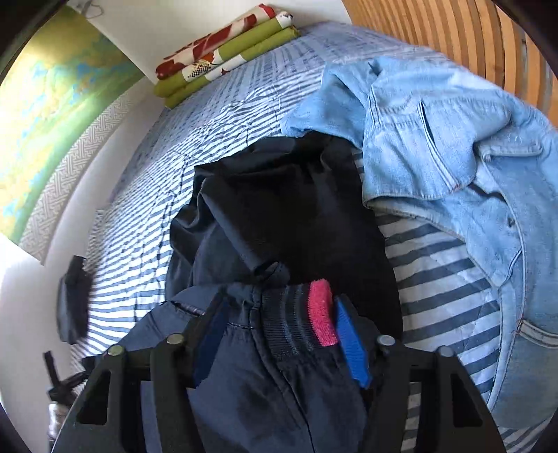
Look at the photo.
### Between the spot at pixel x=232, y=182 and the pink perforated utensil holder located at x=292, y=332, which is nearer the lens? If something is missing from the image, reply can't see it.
can't see it

### Please compute the straight-line distance between the spot at pixel x=284, y=384 and the waistband located at x=300, y=320. If something is missing from the image, reply can't see it.
~5.1 centimeters.

